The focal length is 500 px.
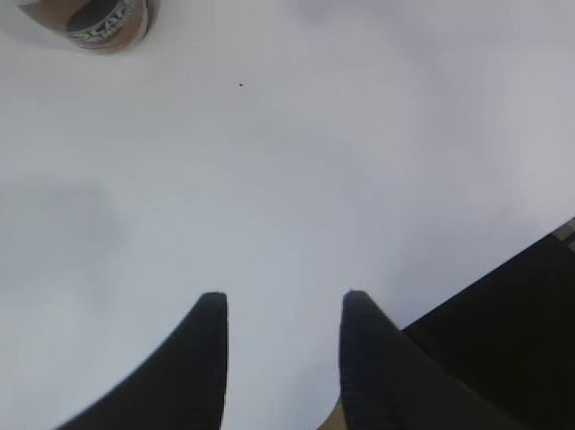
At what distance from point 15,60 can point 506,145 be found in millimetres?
316

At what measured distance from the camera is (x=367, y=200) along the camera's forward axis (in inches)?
13.01

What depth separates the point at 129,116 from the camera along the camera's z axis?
12.52 inches

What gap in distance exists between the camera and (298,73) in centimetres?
31.8

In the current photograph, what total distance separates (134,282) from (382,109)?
19.7 centimetres

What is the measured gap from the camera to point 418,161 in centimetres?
32.8

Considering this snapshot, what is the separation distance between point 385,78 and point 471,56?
2.19 inches

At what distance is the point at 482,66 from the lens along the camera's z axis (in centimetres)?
32.2

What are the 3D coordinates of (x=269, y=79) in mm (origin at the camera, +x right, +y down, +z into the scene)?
(-11, -87, 318)

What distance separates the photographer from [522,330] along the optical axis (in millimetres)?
543

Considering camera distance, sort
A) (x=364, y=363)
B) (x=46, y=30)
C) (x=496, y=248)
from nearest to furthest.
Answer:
1. (x=364, y=363)
2. (x=46, y=30)
3. (x=496, y=248)

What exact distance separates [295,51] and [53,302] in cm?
22.7

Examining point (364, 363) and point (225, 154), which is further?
point (225, 154)

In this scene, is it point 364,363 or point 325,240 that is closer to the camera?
point 364,363

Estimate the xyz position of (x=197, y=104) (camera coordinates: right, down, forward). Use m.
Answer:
(-0.057, -0.071, 0.318)

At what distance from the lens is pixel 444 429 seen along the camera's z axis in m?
0.07

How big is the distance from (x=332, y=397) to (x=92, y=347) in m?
0.16

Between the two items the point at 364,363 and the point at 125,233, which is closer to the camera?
the point at 364,363

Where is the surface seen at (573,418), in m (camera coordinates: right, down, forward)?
(0.289, 0.206, 0.529)

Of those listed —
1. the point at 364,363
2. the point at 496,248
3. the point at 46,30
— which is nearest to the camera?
the point at 364,363

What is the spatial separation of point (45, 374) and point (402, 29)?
32.4 centimetres

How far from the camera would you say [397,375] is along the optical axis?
0.08 m

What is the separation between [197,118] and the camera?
0.32m
